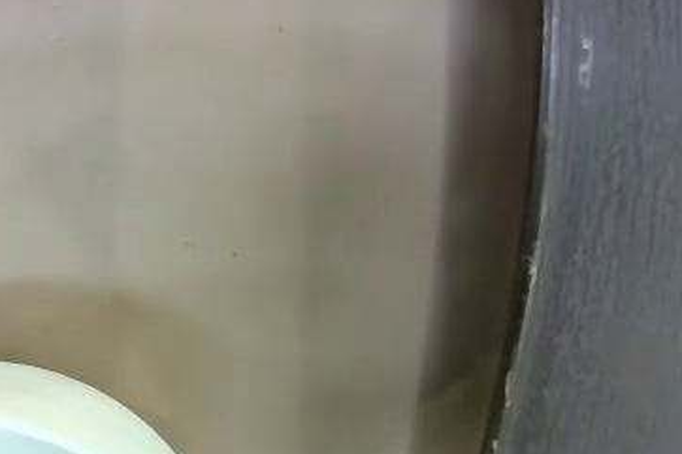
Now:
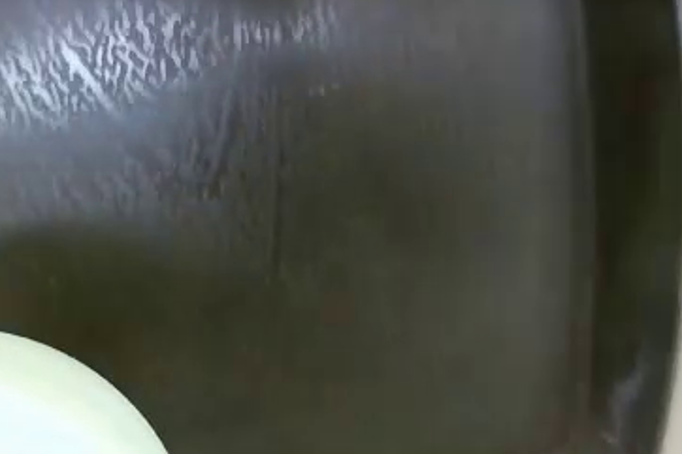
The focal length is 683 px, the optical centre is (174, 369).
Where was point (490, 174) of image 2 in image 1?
out of view
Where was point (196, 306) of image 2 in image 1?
out of view
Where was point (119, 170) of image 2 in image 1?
out of view
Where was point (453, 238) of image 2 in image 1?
out of view
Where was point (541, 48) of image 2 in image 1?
out of view
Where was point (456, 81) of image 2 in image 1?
out of view
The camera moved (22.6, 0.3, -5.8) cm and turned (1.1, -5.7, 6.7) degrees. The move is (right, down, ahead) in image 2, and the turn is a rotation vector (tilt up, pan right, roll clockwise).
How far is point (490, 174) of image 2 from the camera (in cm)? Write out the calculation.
Same point in image 1: out of view, so can't triangulate
Depth by eye ≈ 16.2 cm
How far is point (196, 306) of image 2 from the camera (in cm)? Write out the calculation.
Same point in image 1: out of view, so can't triangulate
Depth by eye ≈ 18.7 cm
